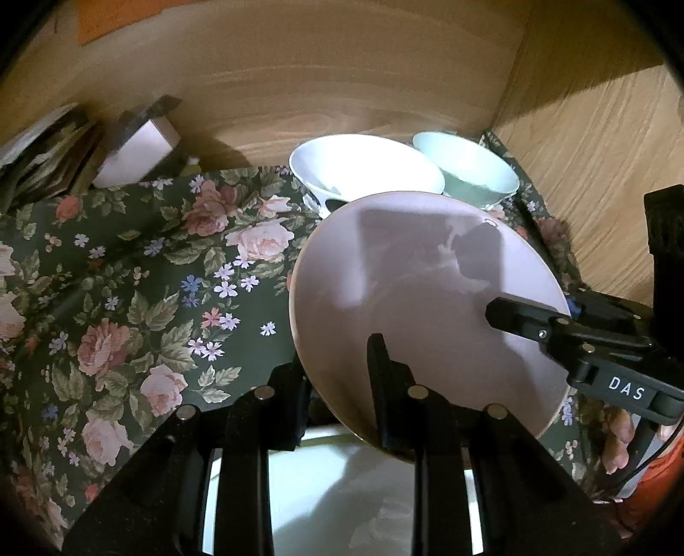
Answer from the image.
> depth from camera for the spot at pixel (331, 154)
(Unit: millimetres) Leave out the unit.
259
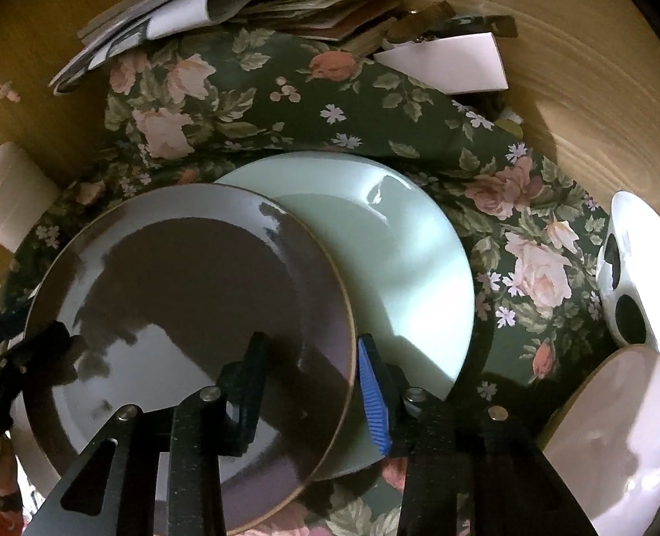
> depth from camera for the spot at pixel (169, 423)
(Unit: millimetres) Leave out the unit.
62
